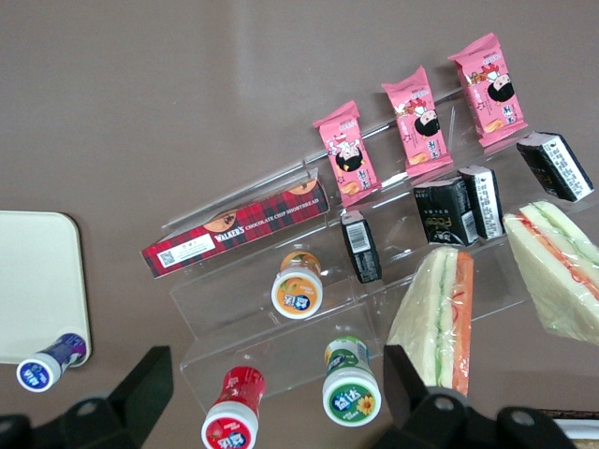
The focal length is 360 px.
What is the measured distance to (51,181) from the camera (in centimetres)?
55.4

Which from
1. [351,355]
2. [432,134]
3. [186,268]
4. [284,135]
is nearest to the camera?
[351,355]

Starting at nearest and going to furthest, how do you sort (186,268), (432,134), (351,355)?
(351,355), (432,134), (186,268)

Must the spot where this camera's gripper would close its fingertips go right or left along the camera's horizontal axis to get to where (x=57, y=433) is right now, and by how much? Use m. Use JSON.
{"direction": "left", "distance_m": 0.054}

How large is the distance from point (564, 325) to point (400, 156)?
11.12 inches

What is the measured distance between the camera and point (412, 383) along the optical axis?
10.8 centimetres

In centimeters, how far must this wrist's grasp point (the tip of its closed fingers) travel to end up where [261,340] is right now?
29.1

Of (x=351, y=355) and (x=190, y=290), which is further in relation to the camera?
(x=190, y=290)

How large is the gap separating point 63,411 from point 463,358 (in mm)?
690

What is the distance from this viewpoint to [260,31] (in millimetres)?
494

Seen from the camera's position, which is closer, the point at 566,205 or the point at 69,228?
the point at 566,205

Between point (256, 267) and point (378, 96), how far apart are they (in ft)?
0.981

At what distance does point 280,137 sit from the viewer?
522mm

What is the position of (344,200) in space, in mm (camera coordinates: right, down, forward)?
(55, -32, 479)

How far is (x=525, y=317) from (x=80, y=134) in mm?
737

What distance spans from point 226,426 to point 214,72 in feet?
1.464

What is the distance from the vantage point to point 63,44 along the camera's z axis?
1.678ft

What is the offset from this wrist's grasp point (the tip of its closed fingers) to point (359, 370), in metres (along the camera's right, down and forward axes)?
(0.064, 0.088, 0.192)

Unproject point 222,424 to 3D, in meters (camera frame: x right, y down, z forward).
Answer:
(-0.081, 0.198, 0.355)

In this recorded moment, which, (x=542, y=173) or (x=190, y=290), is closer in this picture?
(x=542, y=173)

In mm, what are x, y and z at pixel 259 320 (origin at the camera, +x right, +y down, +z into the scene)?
(-59, 129, 486)

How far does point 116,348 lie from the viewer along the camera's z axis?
1.993ft

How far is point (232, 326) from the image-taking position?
1.663 ft

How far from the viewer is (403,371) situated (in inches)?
4.48

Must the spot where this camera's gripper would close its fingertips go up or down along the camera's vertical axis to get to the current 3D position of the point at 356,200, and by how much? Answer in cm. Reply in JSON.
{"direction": "up", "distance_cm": 8.5}

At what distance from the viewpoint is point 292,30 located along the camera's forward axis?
0.492 metres

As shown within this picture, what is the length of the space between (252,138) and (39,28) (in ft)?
1.110
